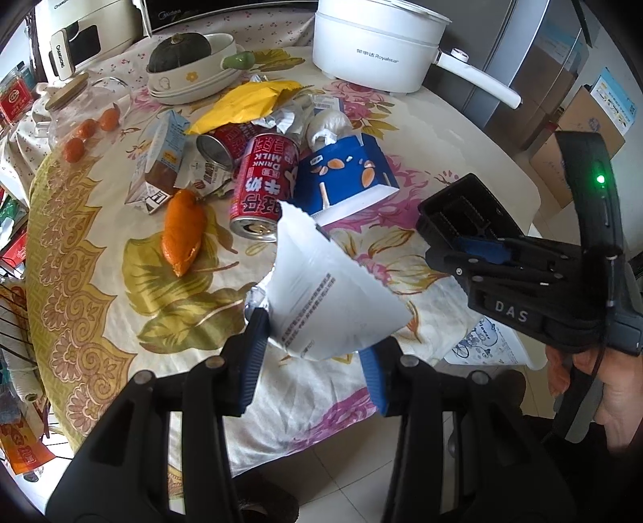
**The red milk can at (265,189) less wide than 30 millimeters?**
no

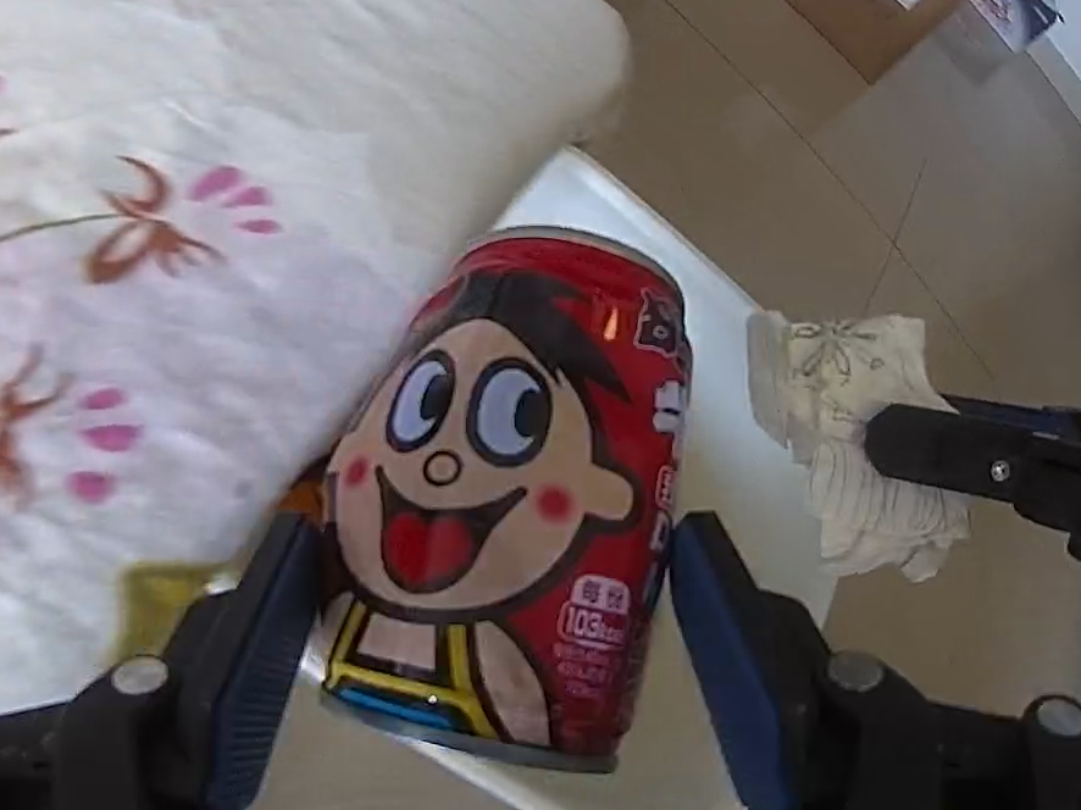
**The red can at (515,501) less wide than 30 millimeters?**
no

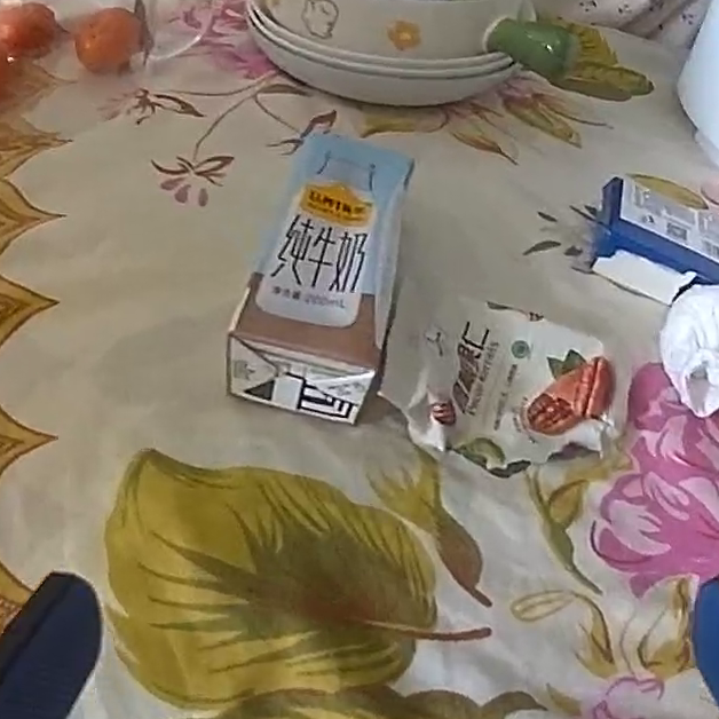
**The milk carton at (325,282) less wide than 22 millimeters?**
no

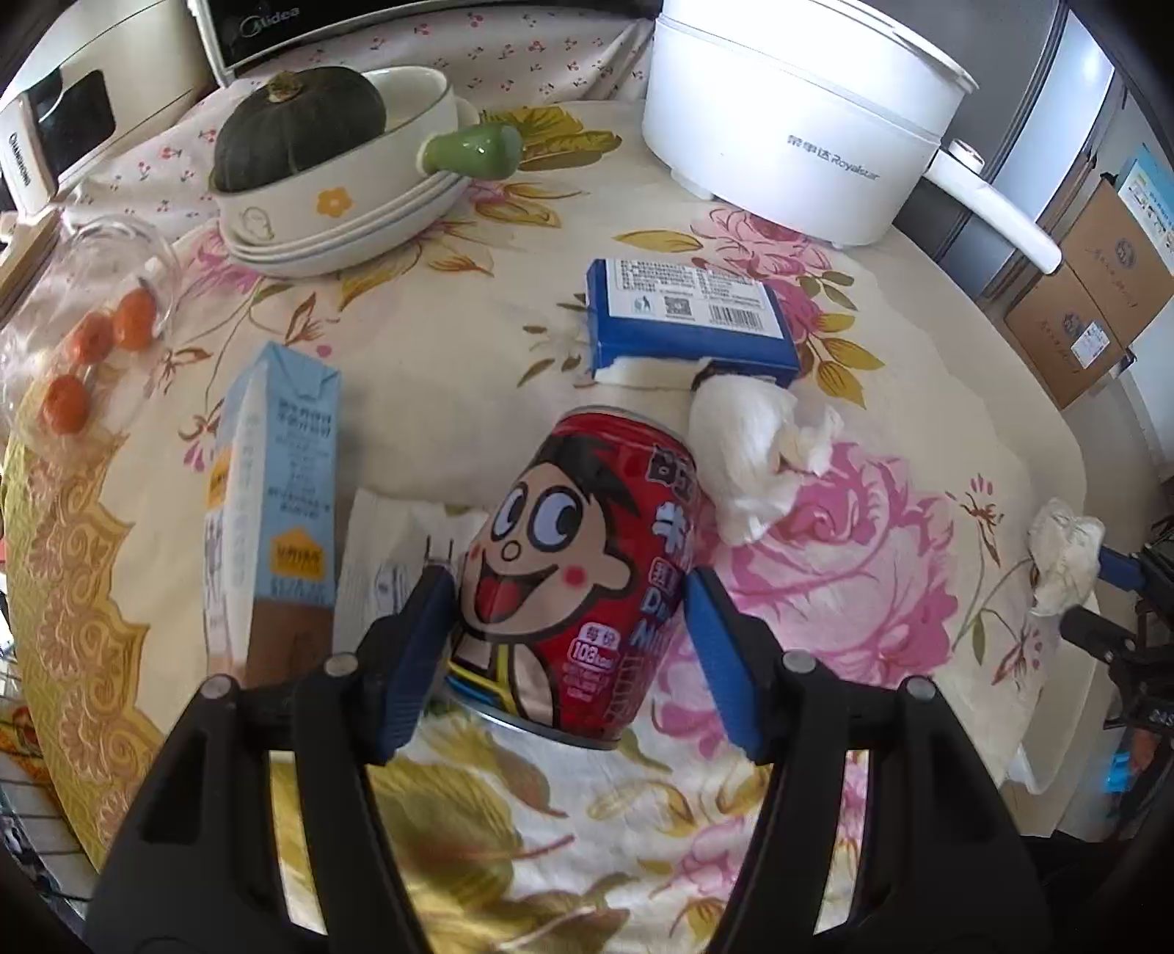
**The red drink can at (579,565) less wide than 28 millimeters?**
no

